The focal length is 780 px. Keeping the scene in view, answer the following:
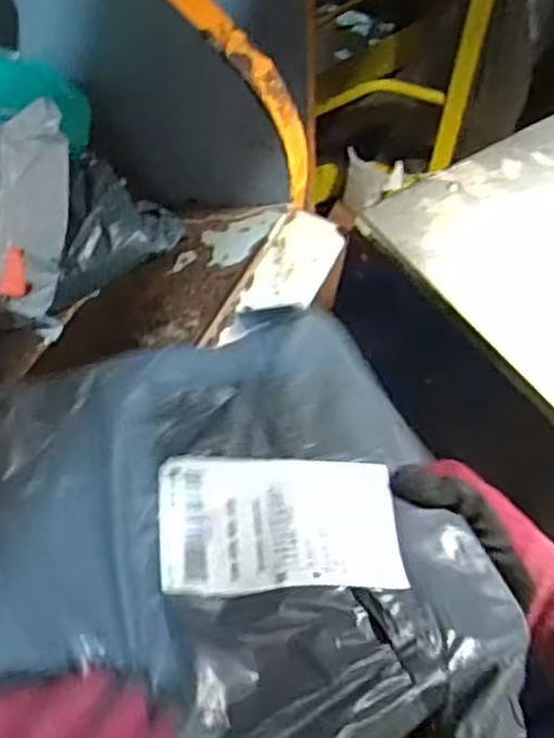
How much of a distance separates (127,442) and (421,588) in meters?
0.17

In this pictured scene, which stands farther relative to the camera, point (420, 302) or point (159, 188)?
point (159, 188)

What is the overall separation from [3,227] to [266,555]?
35.7 cm

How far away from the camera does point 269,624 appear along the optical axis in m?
0.41

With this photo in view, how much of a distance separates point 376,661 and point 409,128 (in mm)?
1653

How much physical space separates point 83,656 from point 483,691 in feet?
0.62

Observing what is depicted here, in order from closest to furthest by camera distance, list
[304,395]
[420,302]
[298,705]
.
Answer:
[298,705] < [304,395] < [420,302]

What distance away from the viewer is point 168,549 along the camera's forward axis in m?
0.42

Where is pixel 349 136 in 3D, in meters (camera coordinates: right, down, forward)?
(0.202, -0.647, 2.131)

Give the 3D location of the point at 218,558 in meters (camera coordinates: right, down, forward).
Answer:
(-0.031, 0.097, 0.424)

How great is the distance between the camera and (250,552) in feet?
1.41

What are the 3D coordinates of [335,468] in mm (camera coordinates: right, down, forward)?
(32, 55, 461)

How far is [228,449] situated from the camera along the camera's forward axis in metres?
0.46

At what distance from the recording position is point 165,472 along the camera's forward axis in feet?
1.47

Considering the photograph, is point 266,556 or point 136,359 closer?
point 266,556

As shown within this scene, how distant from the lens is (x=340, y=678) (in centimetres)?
38.7

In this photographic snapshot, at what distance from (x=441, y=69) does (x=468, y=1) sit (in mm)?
154

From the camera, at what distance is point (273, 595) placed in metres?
0.41

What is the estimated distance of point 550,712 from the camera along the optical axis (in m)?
0.83

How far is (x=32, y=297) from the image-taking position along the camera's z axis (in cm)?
65.4

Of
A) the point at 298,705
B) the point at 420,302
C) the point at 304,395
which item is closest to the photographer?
the point at 298,705

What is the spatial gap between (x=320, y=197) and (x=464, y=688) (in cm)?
164.6

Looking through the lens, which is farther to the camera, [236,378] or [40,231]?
[40,231]
